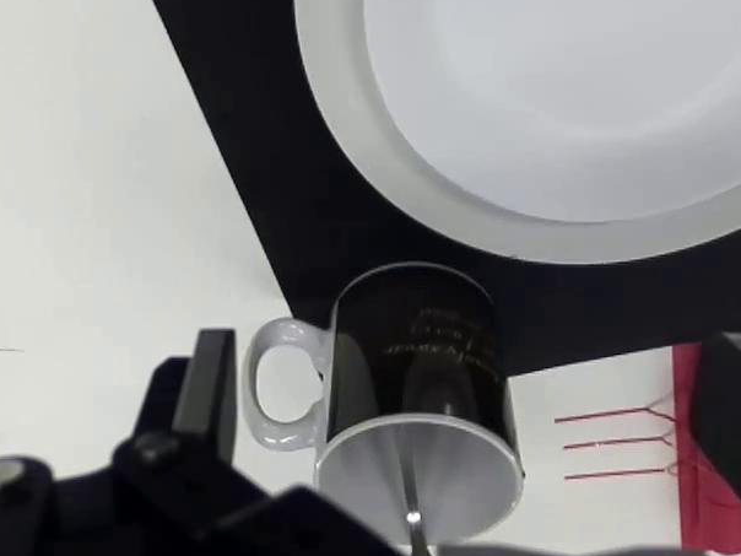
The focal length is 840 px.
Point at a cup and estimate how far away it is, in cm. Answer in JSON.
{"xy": [410, 462], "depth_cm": 39.3}
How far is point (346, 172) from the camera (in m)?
0.381
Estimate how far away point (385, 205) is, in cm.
39.1
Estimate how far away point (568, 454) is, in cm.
49.2
